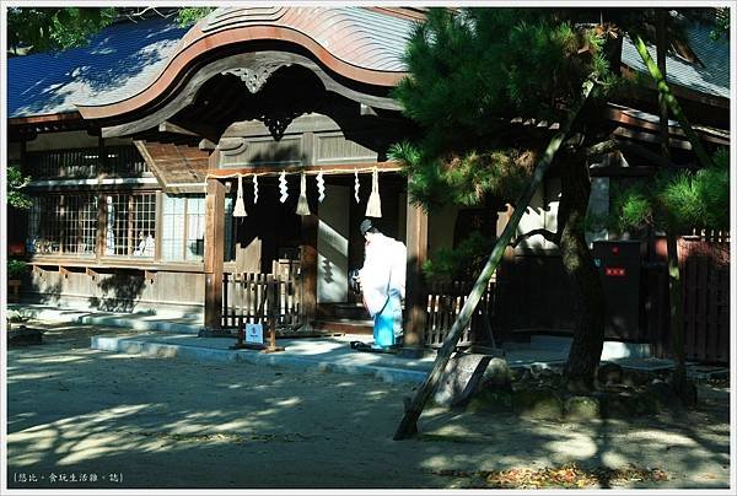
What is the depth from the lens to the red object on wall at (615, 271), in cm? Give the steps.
Edge pixels: (604, 271), (626, 272)
Real size parallel to the image plane ~ 27.1 cm
Size in the image = sqrt((626 - 604)**2 + (272 - 271)**2) = 22 px
Focal length ~ 980 px
Depth = focal length * real size / size in the image = 980 * 27.1 / 22 = 1207.2 cm
